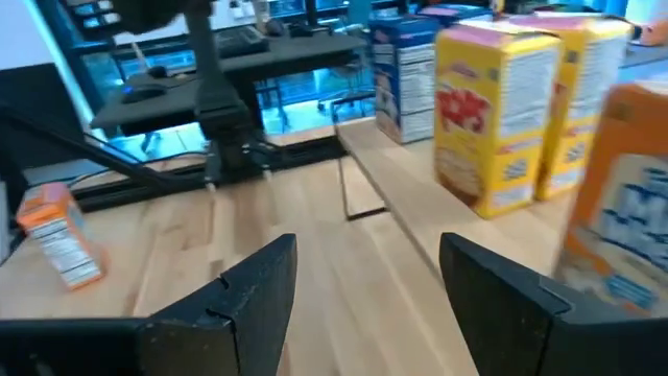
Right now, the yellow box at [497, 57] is 15 cm from the gripper tips.
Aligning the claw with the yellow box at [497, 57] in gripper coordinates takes 8 cm right and 6 cm up.
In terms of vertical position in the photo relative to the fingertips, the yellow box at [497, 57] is further up.
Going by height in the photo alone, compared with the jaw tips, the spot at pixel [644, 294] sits lower.
